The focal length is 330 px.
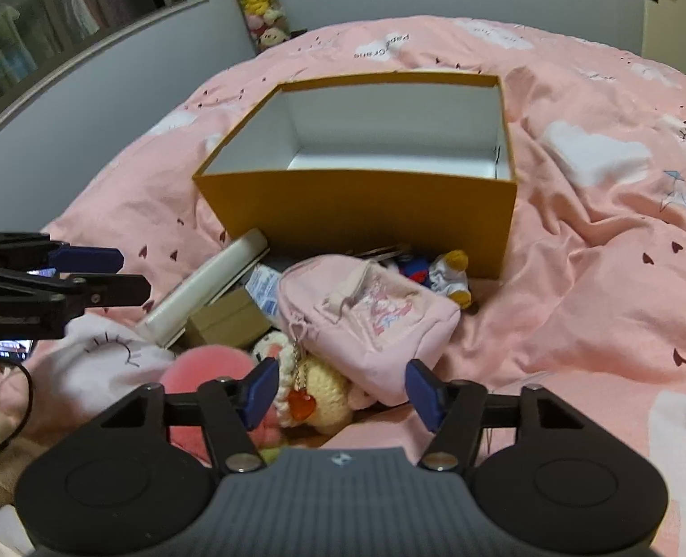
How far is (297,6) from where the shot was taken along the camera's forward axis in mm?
1711

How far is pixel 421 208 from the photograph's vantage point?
250 mm

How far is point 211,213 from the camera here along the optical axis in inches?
15.75

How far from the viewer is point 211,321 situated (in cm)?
25.9

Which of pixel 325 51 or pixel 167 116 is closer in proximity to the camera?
pixel 167 116

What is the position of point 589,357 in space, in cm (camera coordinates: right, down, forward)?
(16.1, 5.1, 17.0)

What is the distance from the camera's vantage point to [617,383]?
0.141 meters

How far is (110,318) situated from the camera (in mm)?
273

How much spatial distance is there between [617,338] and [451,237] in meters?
0.153

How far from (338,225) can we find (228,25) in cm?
220.0

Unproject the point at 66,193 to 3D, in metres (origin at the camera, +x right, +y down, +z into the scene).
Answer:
(-1.189, -0.376, 1.041)

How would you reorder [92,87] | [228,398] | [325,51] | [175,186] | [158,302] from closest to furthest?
1. [228,398]
2. [158,302]
3. [175,186]
4. [325,51]
5. [92,87]

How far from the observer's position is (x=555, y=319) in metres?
0.217

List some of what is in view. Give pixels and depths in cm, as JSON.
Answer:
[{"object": "crocheted cream doll", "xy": [322, 383], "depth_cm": 20.6}, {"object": "soft pink mini backpack", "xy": [371, 311], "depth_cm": 20.9}, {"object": "pink bedspread", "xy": [595, 298], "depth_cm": 18.8}, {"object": "small brown carton", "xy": [228, 320], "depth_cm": 26.6}, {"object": "red heart charm", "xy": [302, 404], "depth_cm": 19.7}, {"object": "flat white case", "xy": [205, 289], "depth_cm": 30.0}]

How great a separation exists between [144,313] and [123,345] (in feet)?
0.221

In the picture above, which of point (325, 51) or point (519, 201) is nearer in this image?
point (519, 201)

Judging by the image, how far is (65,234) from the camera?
0.313 meters

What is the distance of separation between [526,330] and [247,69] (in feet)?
3.279
